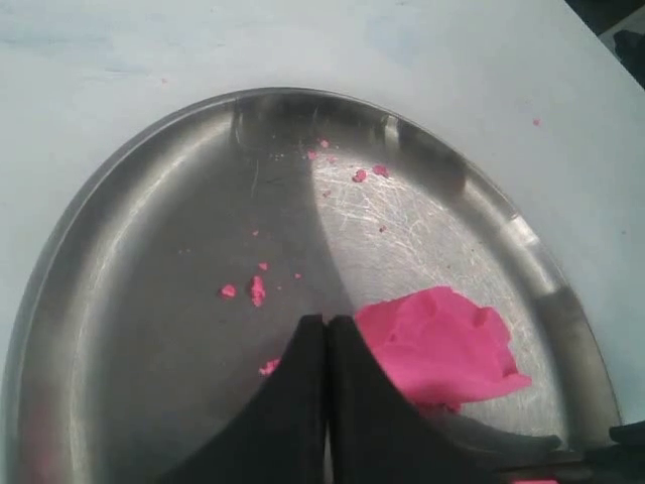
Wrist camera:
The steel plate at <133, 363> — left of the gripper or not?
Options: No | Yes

Yes

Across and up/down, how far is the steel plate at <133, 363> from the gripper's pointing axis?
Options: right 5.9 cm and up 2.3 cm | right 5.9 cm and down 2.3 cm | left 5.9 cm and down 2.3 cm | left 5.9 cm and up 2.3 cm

left 5.9 cm and down 2.3 cm

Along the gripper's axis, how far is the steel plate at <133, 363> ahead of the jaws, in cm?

2.6 cm

